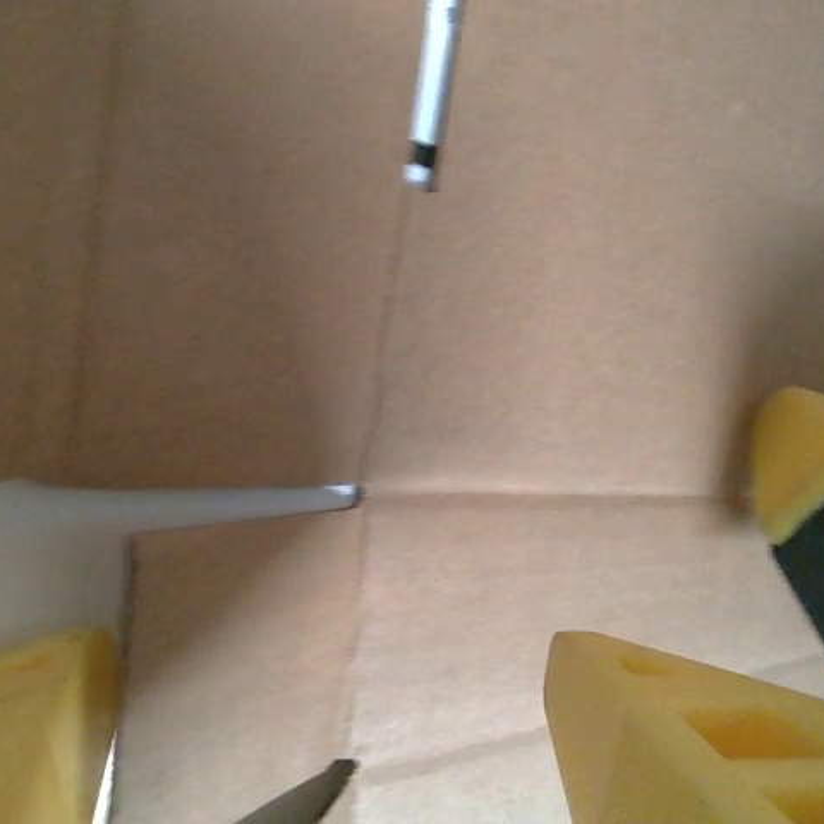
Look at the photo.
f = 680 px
Operator: Checking: how far is the cardboard at pixel [548, 344] from my camera right now?
Robot: approximately 137 mm
Operator: Vertically, in the gripper's view, how far is the cardboard at pixel [548, 344] from the jaws' center line?
Robot: 24 mm up
Operator: quick check: the cardboard at pixel [548, 344] left or right of the tool tip
Robot: right
